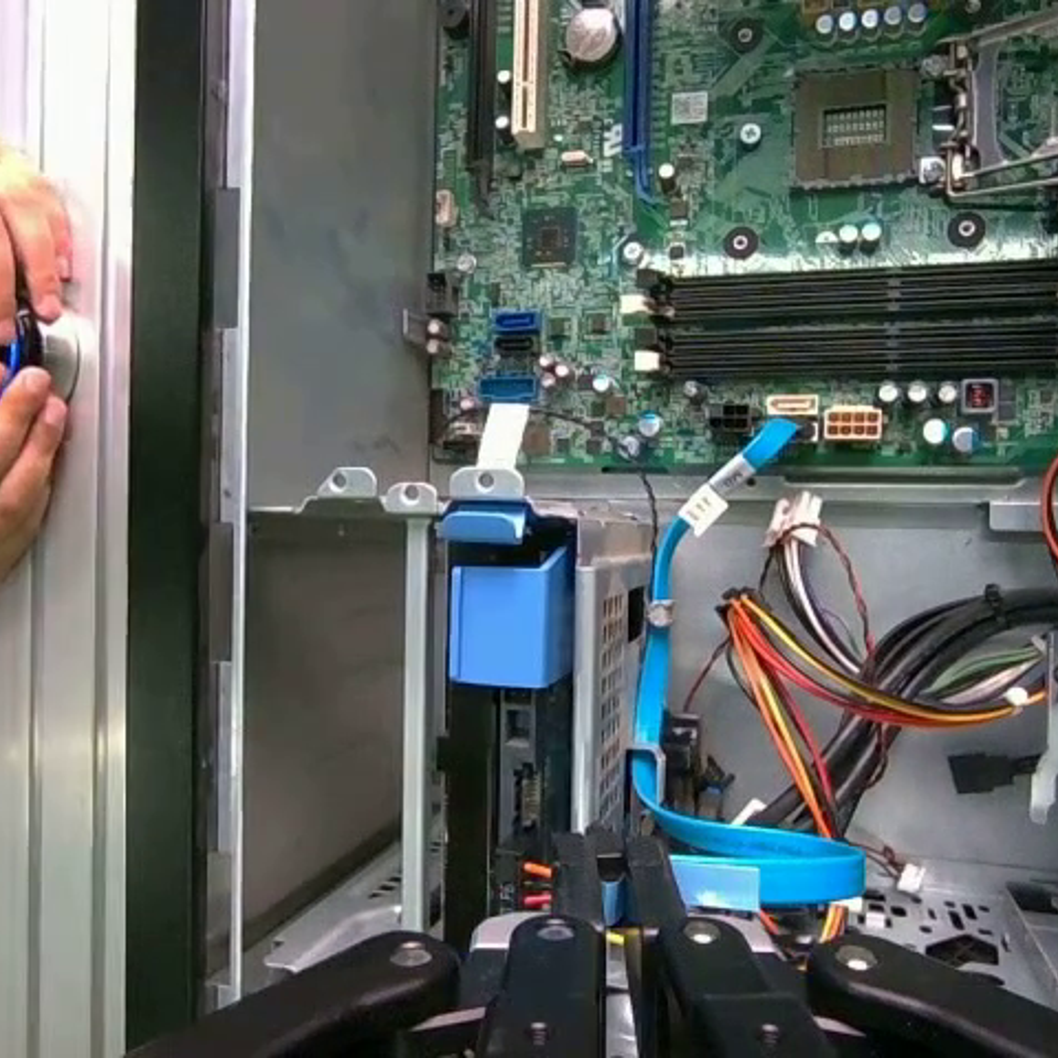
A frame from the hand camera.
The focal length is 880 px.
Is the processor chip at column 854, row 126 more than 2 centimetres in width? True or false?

true

